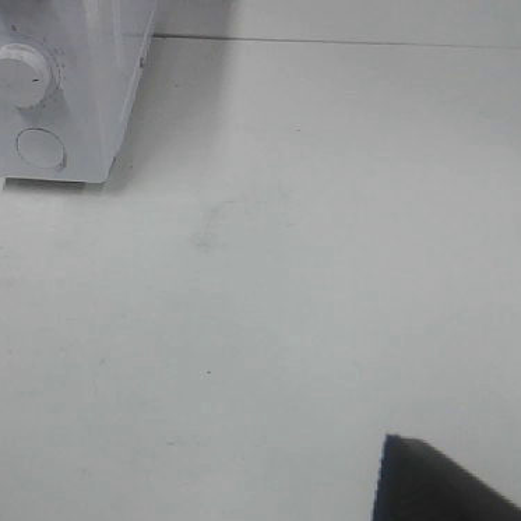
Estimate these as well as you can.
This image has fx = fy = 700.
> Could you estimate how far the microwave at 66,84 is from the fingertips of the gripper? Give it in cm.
39.1
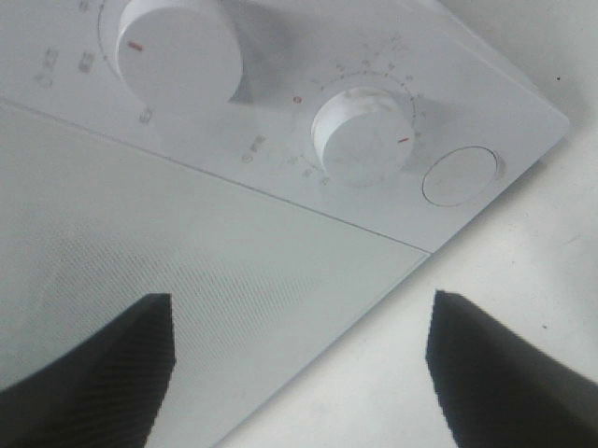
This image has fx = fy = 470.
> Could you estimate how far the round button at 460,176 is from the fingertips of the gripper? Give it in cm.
12.8
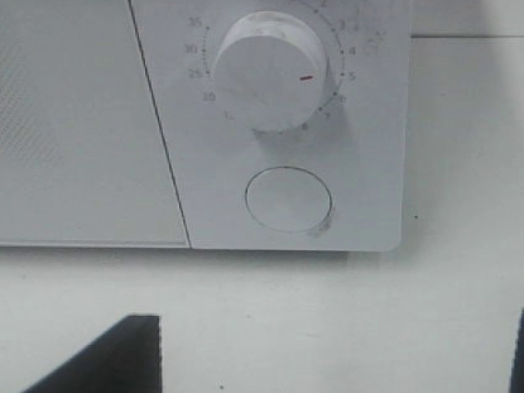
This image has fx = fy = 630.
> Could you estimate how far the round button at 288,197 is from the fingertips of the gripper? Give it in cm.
14.0
